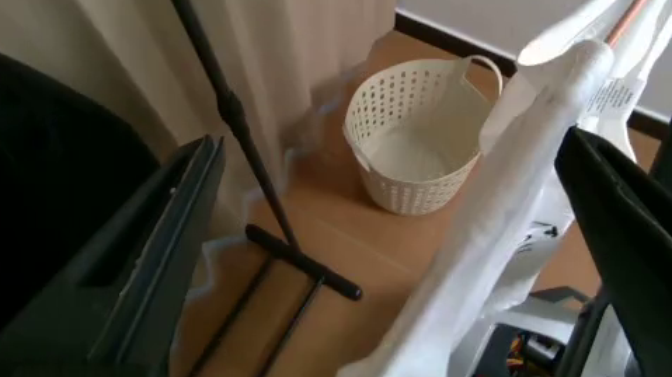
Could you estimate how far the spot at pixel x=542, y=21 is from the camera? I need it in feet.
4.4
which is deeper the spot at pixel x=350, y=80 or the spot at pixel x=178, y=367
spot at pixel x=350, y=80
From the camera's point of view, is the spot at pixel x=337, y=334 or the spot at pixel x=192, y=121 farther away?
spot at pixel x=337, y=334
